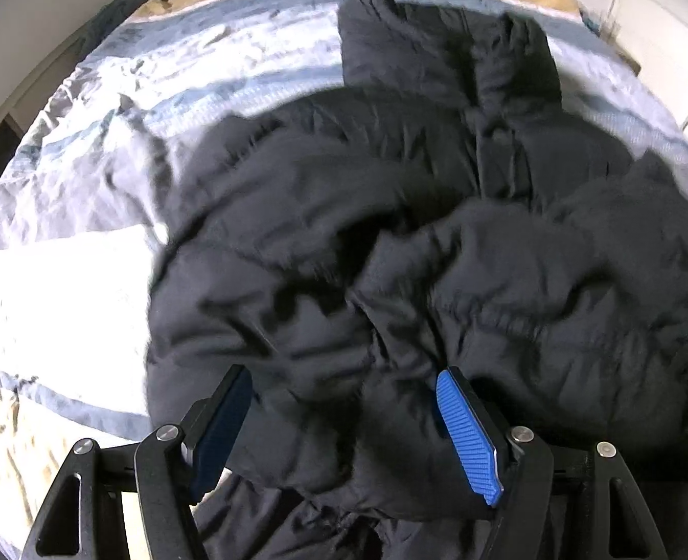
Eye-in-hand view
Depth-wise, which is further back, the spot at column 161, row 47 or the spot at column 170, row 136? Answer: The spot at column 161, row 47, I'd say.
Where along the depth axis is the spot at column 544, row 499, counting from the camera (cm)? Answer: Somewhere near 4.4 centimetres.
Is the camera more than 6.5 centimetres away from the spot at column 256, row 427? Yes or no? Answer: Yes.
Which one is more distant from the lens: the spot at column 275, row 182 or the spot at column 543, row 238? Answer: My answer is the spot at column 275, row 182.
